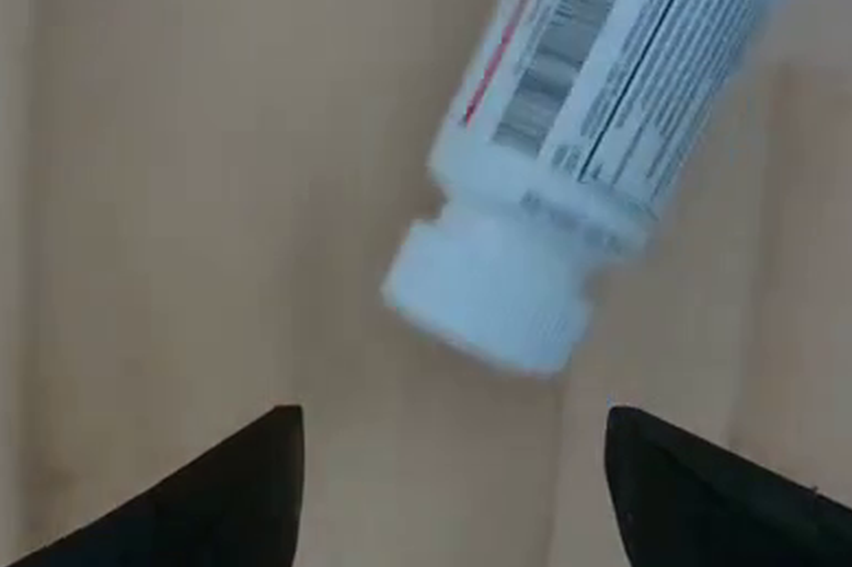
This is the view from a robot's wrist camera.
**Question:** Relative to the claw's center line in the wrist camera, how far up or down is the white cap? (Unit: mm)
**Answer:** Up 14 mm

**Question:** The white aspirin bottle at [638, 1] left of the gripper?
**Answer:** No

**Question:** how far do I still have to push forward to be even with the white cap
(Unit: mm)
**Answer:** 38 mm

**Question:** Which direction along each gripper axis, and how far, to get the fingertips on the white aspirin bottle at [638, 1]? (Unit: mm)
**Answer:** Right 32 mm; up 66 mm; forward 42 mm

